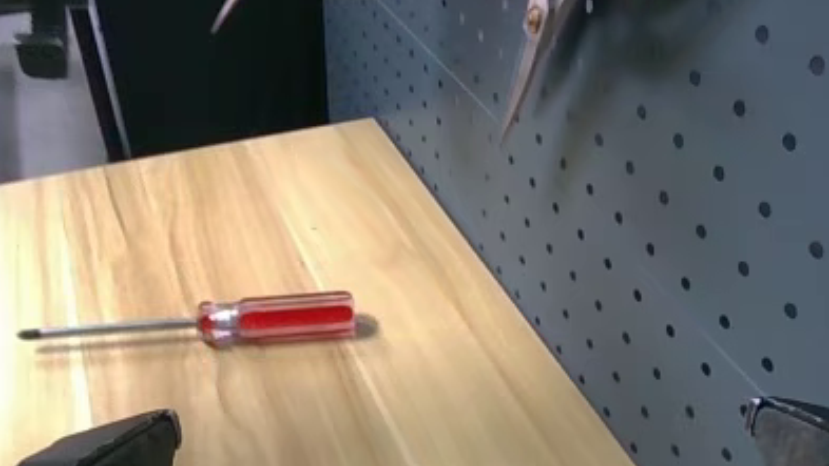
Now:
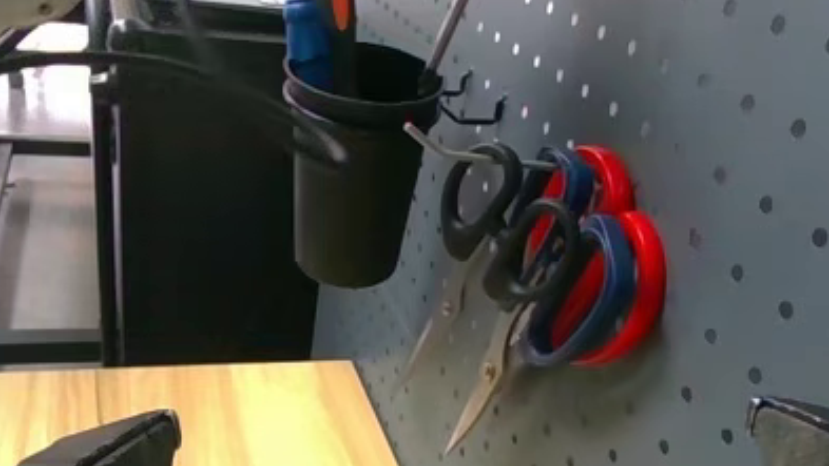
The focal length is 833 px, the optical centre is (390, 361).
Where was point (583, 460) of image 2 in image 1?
[657, 102]
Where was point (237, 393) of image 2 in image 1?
[256, 164]
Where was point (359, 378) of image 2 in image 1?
[385, 132]
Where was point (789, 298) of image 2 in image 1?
out of view
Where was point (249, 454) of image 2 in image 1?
[282, 221]
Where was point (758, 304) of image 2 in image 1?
out of view
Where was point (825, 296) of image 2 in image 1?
out of view
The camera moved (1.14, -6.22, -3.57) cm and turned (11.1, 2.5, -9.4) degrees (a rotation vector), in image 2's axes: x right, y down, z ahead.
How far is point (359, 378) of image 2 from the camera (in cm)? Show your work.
In image 1: (385, 132)
Lens distortion: small
Without the rotation = (385, 132) rotated by (-11.1, -2.5, 9.4) degrees = (373, 297)
Shift in y = 297 - 378 = -81 px
Pixels from centre = 297 - 361 = -64 px
Depth = (focal length * move down - pixels from centre * move ahead) / shift = (833 * (-6.22) - (-64) * (-3.57)) / (-81) = (-5181.26 - 228.48) / (-81) = -5409.74 / (-81) = 66.8 cm
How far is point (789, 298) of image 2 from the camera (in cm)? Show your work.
In image 1: out of view, so can't triangulate
Estimated depth: about 24.7 cm
